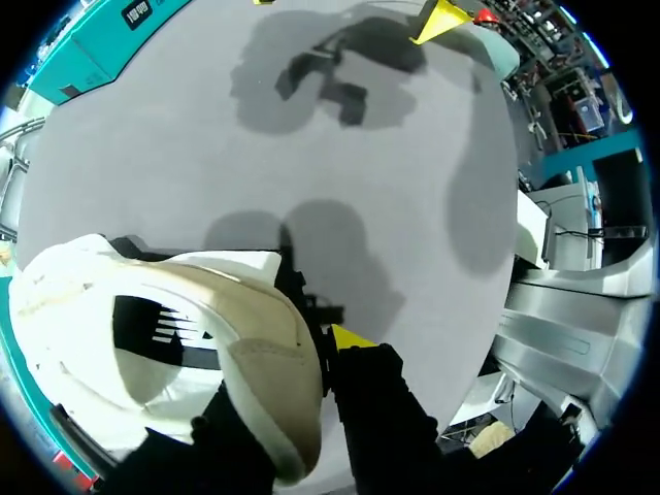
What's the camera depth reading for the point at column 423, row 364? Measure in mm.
191

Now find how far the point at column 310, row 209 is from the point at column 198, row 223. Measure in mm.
95

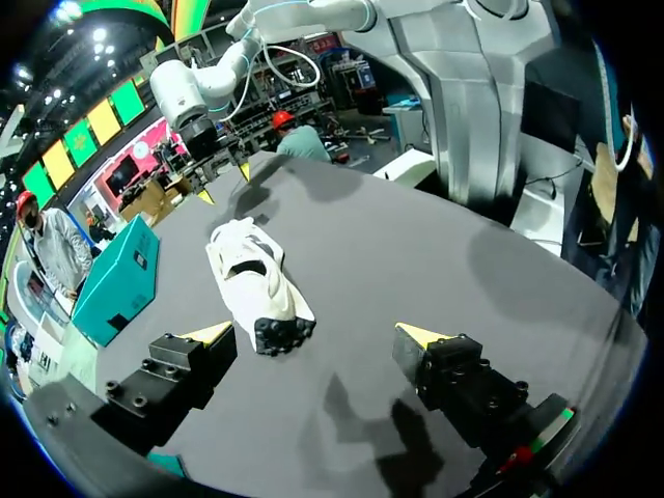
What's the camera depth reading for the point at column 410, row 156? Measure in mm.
970

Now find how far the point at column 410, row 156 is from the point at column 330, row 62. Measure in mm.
4180

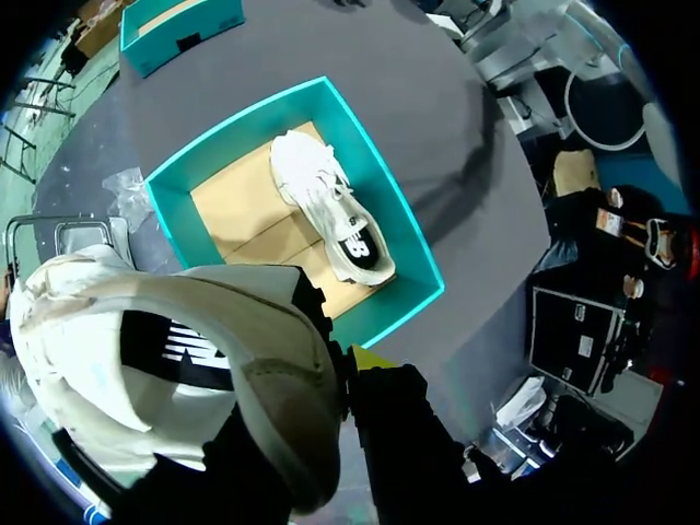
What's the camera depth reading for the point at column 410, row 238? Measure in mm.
333

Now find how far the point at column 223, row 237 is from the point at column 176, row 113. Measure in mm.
311

